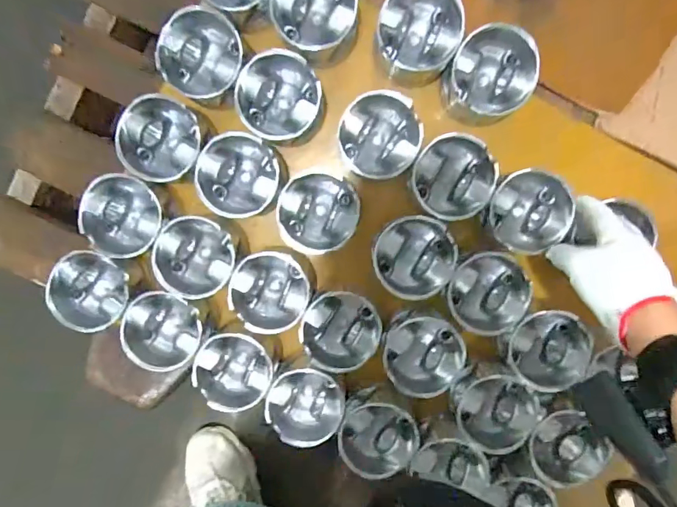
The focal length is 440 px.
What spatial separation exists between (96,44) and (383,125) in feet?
1.187

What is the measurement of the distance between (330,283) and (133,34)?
394 millimetres

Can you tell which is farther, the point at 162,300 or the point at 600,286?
the point at 162,300

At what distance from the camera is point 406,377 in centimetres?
51.2

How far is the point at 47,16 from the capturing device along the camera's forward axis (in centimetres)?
49.3

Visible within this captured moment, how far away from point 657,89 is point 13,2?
2.315 ft

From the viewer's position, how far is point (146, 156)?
1.600 feet

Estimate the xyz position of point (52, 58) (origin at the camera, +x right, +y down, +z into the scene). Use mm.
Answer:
(-332, -227, 517)

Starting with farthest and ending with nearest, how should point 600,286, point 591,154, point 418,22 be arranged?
point 591,154, point 418,22, point 600,286

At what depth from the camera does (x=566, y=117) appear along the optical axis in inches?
20.34

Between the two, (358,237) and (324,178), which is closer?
(324,178)

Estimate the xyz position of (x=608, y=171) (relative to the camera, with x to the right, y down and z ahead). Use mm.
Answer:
(319, -97, 524)

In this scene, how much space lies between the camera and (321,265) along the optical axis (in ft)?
1.779

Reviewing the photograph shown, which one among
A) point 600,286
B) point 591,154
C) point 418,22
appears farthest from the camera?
point 591,154

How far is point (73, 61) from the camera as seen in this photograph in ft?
1.735

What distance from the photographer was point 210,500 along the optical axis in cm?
65.0

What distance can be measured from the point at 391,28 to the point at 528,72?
143 millimetres

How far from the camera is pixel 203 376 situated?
0.501m

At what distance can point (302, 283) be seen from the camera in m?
0.477

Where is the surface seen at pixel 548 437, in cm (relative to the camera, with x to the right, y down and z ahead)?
(23.8, 20.9, 50.5)

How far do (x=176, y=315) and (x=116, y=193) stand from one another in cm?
15.3

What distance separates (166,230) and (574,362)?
46.2 centimetres

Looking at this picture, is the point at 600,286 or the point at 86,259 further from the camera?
the point at 86,259
